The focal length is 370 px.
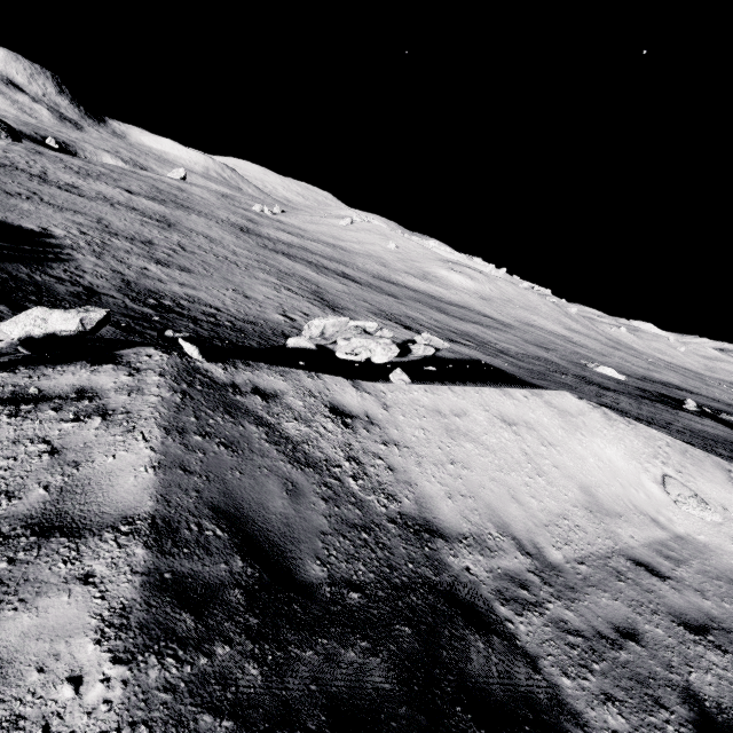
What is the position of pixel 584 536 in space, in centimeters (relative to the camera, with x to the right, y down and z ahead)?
(374, 291, 628)

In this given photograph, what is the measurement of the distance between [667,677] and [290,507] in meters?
4.72

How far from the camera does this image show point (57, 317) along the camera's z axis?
5.76 m

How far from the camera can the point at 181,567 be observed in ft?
9.45

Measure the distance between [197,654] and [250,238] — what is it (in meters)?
67.2

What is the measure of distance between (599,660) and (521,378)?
103ft

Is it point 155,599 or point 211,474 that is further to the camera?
point 211,474

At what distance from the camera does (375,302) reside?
157ft

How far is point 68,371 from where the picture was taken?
491 centimetres

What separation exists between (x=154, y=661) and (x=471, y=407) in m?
6.97

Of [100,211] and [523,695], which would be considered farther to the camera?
[100,211]

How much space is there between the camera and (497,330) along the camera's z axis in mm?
64625

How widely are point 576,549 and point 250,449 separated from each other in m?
5.41

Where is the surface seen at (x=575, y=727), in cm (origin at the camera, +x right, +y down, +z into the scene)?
(192, 332, 337)

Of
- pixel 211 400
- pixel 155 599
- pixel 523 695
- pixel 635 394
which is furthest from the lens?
pixel 635 394

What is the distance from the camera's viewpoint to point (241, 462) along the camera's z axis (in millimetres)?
4297

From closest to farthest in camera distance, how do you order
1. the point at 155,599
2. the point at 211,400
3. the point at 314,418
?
1. the point at 155,599
2. the point at 211,400
3. the point at 314,418

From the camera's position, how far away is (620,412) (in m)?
29.9

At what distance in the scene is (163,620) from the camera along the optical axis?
2477mm

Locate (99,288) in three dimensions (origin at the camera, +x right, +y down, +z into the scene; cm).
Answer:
(-1536, -451, 2105)

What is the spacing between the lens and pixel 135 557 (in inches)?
109

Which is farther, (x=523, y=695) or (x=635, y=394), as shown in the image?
(x=635, y=394)

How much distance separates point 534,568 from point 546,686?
5.75 feet
